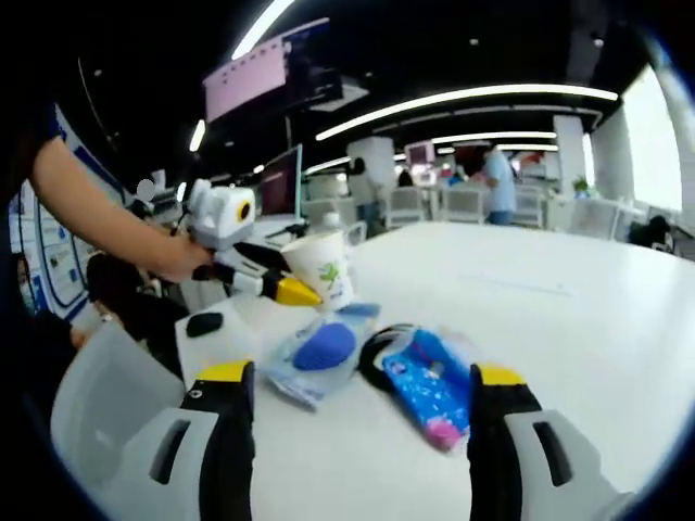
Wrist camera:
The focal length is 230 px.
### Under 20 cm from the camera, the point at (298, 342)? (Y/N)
N

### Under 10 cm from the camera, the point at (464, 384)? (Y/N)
N

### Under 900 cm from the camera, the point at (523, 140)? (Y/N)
Y

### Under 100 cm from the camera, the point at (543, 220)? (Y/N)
N

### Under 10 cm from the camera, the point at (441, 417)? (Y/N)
N

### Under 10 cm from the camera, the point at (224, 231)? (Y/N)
N

